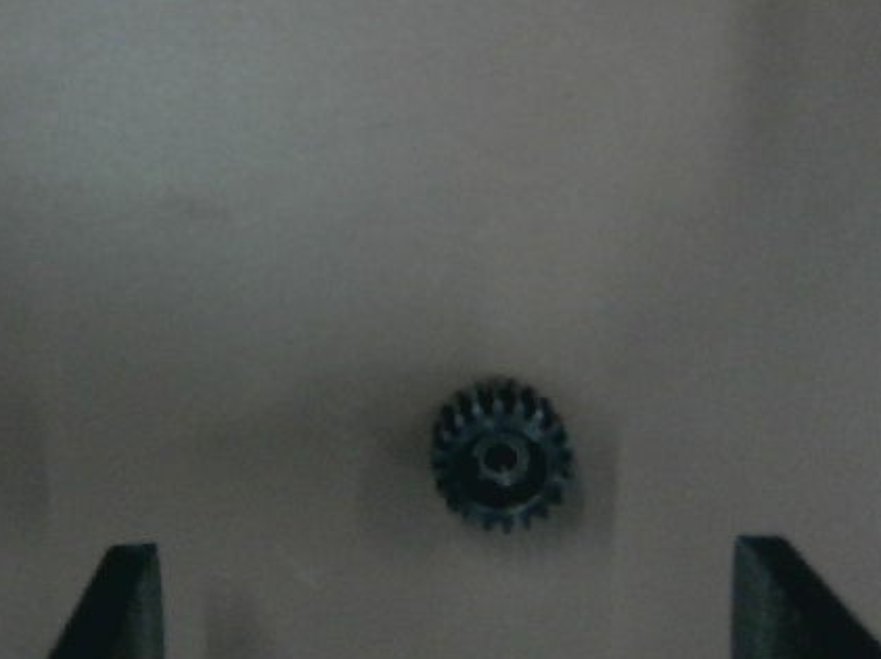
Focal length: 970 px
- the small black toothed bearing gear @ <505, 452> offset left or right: Right by 1.0 cm.
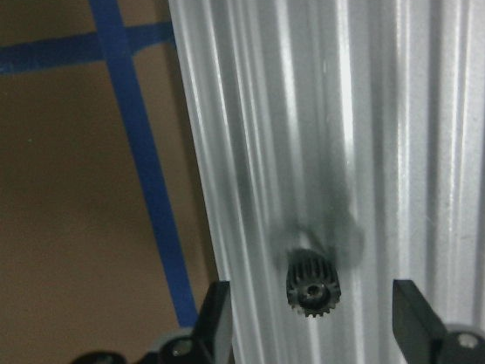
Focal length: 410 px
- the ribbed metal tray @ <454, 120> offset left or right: Right by 5.2 cm.
